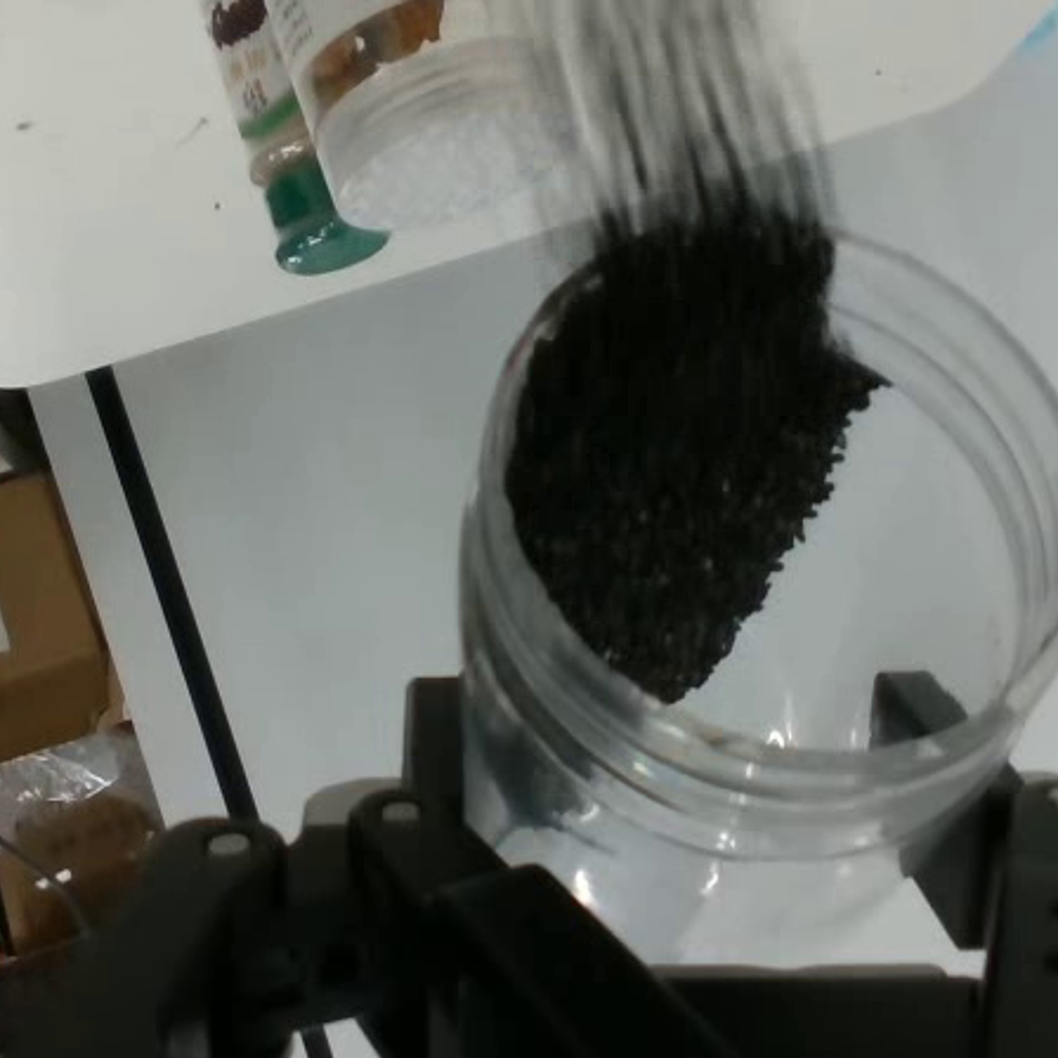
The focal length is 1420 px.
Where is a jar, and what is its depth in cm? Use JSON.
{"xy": [435, 119], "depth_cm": 32.1}
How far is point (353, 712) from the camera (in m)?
1.11
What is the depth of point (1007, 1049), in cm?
10.0
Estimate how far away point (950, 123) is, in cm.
105.1
